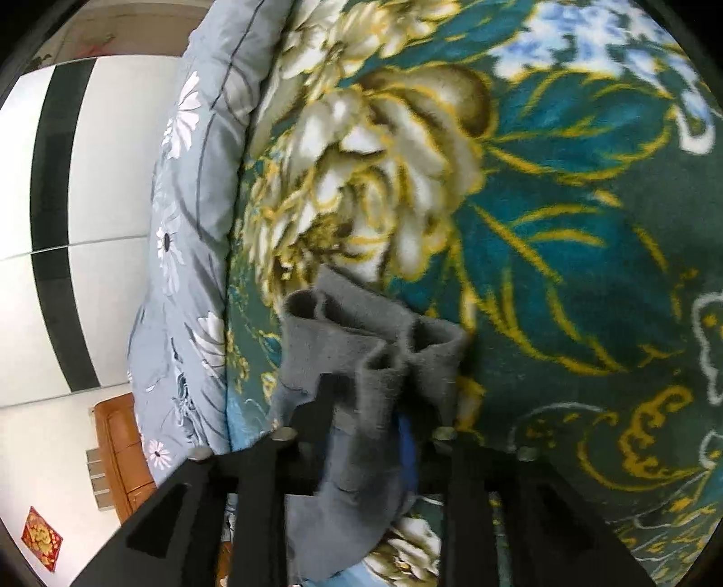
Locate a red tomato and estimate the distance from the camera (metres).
I can't see the red tomato here.
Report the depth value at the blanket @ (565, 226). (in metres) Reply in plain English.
The blanket @ (565, 226) appears at a camera distance of 0.081 meters.
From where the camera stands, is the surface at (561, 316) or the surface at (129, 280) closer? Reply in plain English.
Between the surface at (561, 316) and the surface at (129, 280), the one more in the foreground is the surface at (561, 316).
